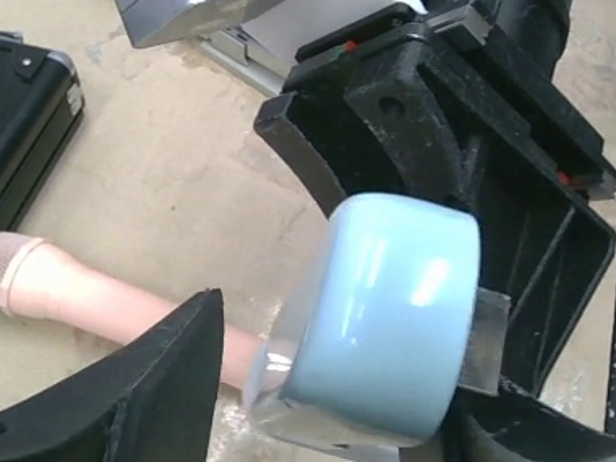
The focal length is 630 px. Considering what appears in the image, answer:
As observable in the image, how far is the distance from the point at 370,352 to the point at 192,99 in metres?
0.459

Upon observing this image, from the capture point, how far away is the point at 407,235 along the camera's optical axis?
87 mm

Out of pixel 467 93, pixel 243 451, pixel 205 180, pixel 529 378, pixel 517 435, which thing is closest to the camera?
pixel 517 435

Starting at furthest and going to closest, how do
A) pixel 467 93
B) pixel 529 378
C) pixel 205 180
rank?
pixel 205 180 > pixel 529 378 > pixel 467 93

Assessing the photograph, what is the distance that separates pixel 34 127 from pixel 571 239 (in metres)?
0.356

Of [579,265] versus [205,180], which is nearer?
[579,265]

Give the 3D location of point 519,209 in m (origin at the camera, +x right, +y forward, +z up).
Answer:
(0.065, 0.190, 0.006)

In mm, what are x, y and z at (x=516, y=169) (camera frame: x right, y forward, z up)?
(59, 176, 17)

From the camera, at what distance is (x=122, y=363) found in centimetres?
10.0

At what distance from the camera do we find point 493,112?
0.538 ft

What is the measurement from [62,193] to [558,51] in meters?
0.361

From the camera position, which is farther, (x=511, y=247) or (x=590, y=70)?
(x=590, y=70)

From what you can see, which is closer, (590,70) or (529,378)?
(529,378)

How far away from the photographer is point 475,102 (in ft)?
0.525

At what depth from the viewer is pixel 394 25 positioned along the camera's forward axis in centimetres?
16.7

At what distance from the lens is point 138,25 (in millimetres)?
161

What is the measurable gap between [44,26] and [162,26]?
458 mm

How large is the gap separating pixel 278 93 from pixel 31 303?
0.248 meters

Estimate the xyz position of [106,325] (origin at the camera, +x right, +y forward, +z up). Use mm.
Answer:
(-117, 375, -54)

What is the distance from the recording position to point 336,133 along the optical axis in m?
0.194

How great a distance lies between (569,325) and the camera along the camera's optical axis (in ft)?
0.623

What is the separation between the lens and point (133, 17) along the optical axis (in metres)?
0.162
